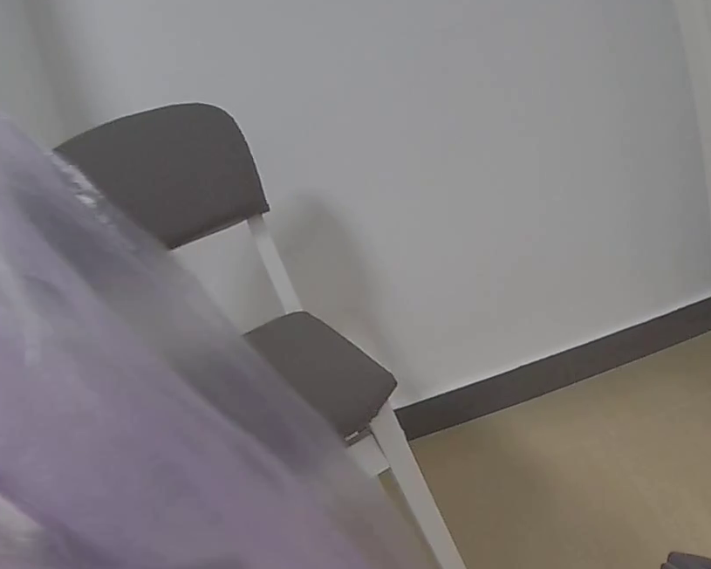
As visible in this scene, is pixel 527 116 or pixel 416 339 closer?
pixel 527 116

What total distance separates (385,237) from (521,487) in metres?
0.534

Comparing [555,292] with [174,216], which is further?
[555,292]

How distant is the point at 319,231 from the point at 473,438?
53.8 cm

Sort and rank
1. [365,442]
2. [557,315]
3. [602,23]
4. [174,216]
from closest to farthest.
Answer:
[365,442], [174,216], [602,23], [557,315]

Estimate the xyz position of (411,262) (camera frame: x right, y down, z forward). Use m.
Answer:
(0.108, -0.044, 0.881)

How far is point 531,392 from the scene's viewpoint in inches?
37.12

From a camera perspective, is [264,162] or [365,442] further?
[264,162]

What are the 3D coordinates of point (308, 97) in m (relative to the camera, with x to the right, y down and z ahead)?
(-0.092, -0.337, 0.806)

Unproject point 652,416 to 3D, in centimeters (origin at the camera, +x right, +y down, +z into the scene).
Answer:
(57.3, 25.1, 72.7)

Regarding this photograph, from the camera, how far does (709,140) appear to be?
545mm

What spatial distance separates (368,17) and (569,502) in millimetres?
916

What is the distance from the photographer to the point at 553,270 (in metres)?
0.865

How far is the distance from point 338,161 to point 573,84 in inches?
18.37

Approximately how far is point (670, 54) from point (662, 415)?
73.2 centimetres

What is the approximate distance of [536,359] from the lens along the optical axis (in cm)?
92.7

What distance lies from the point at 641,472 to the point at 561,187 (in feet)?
1.832

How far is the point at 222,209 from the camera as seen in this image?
0.666 meters

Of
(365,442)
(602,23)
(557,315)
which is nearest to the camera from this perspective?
(365,442)

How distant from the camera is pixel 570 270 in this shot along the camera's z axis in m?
0.862

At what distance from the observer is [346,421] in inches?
14.30

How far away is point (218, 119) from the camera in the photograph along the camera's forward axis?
659 millimetres

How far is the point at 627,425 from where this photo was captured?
74.0 centimetres
